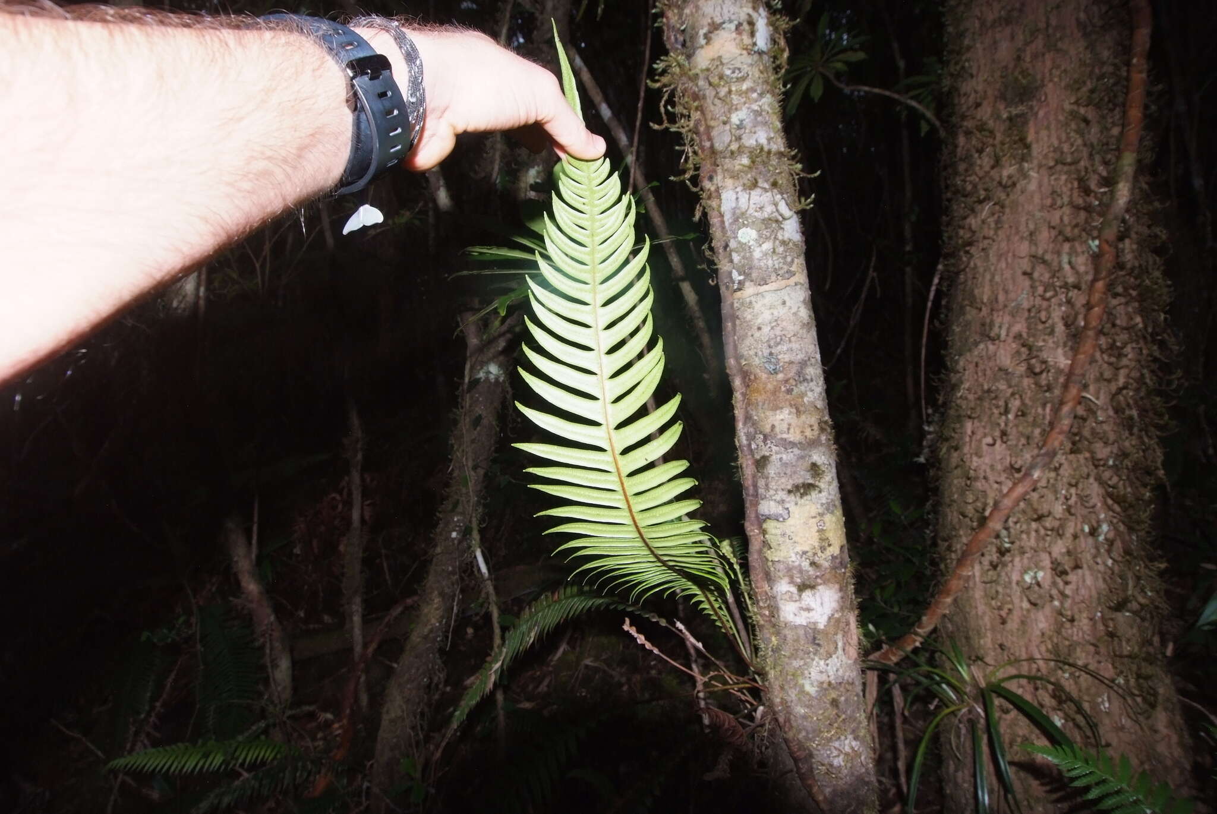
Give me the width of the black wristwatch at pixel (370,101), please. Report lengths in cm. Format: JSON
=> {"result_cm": 1.9}
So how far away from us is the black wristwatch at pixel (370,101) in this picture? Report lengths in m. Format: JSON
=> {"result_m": 0.285}
